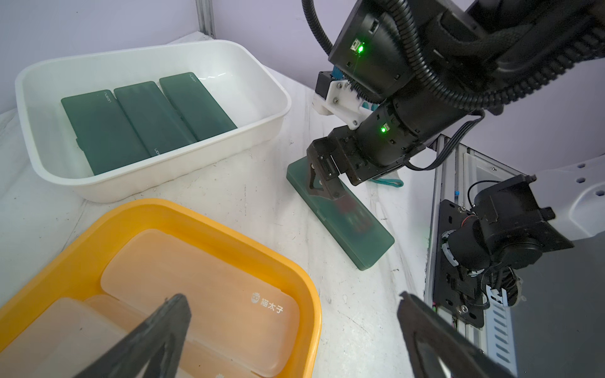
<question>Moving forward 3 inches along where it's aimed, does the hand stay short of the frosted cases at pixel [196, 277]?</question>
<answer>Yes</answer>
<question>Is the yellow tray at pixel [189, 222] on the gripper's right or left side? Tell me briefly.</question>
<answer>The yellow tray at pixel [189, 222]? left.</answer>
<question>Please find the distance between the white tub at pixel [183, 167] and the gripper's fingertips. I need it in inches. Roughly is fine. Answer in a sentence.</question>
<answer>It measures 12 inches.</answer>
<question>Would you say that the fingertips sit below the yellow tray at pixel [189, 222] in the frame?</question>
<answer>Yes.</answer>
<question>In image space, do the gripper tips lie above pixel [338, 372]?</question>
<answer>Yes.</answer>
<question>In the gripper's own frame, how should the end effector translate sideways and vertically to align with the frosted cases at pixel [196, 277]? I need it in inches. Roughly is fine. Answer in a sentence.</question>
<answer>The alignment correction needed for the frosted cases at pixel [196, 277] in the end effector's frame is 5 inches left and 4 inches down.</answer>
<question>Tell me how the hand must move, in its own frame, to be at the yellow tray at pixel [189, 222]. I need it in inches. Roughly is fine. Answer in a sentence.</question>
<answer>The fingertips will meet the yellow tray at pixel [189, 222] after a gripper-frame move of 5 inches left, 2 inches down and 5 inches forward.</answer>
